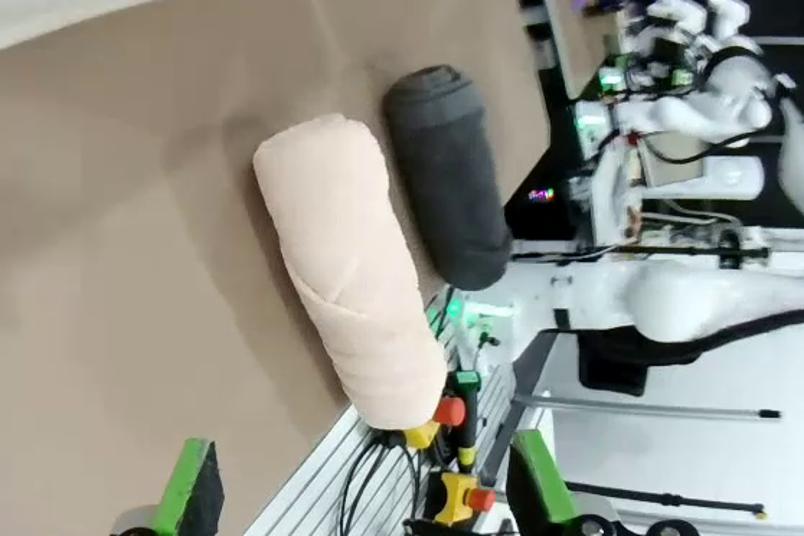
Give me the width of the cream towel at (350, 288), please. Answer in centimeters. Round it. Close to 8 cm.
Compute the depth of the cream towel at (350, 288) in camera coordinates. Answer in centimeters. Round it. Approximately 31 cm.
